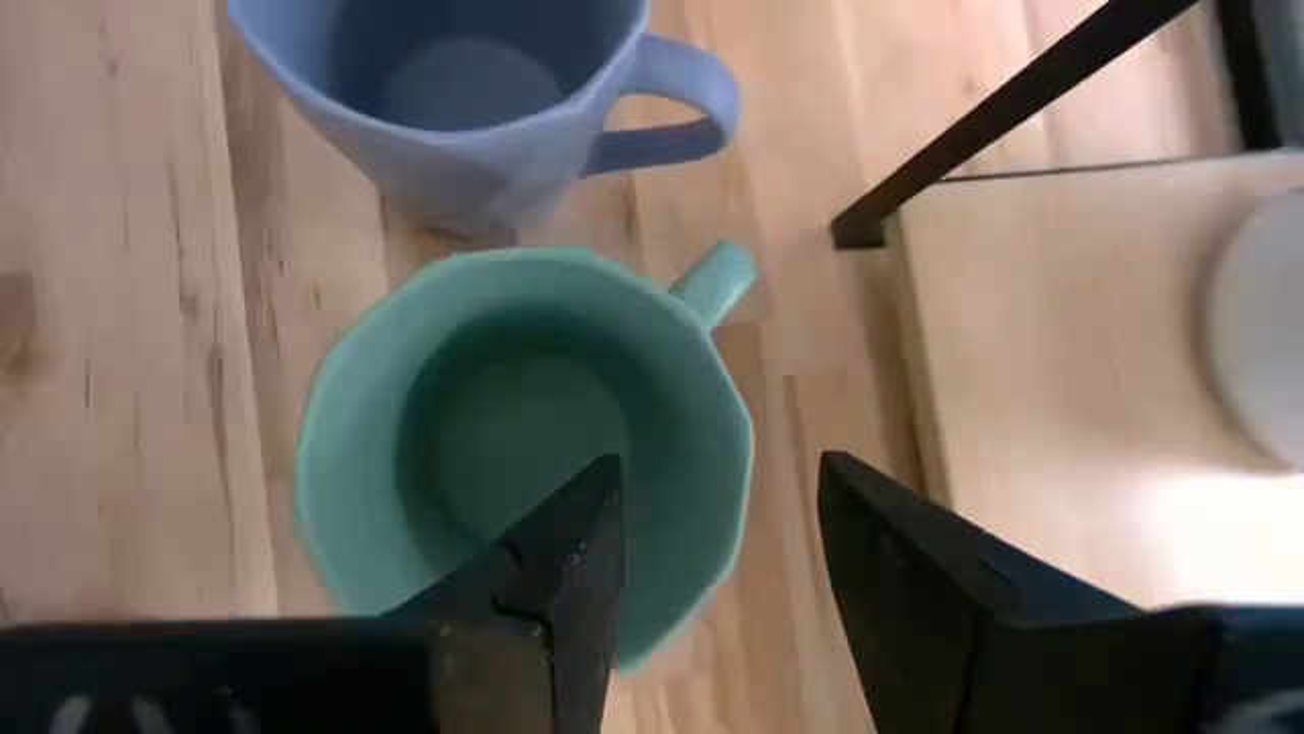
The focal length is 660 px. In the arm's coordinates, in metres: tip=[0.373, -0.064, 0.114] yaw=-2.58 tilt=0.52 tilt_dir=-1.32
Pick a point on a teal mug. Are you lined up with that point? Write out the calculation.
Teal mug: at (518, 441)
Spot straight below the gripper: (674, 473)
Offset right in the image ≈ -0.039 m
Offset up in the image ≈ 0.008 m
Image right, in the arm's axes = (cos(yaw), sin(yaw)) = (cos(-2.58), sin(-2.58)) = (-0.846, -0.533)
Image up, in the arm's axes = (-sin(yaw), cos(yaw)) = (0.533, -0.846)
Move = offset right * image right + offset up * image up = -0.039 * (-0.846, -0.533) + 0.008 * (0.533, -0.846) = (0.037, 0.014) m
New position = tip + move = (0.373, -0.064) + (0.037, 0.014) = (0.410, -0.050) m
Distance to move = sqrt(0.037^2 + 0.014^2) = 0.040 m
Lined up (within 0.02 m)? 0.040 >= 0.02, so no
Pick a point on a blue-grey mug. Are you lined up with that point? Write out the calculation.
Blue-grey mug: at (479, 92)
Spot straight below the gripper: (674, 473)
Offset right in the image ≈ -0.056 m
Offset up in the image ≈ 0.127 m
Image right, in the arm's axes = (cos(yaw), sin(yaw)) = (cos(-2.58), sin(-2.58)) = (-0.846, -0.533)
Image up, in the arm's axes = (-sin(yaw), cos(yaw)) = (0.533, -0.846)
Move = offset right * image right + offset up * image up = -0.056 * (-0.846, -0.533) + 0.127 * (0.533, -0.846) = (0.115, -0.078) m
New position = tip + move = (0.373, -0.064) + (0.115, -0.078) = (0.488, -0.142) m
Distance to move = sqrt(0.115^2 + (-0.078)^2) = 0.139 m
Lined up (within 0.02 m)? 0.139 >= 0.02, so no
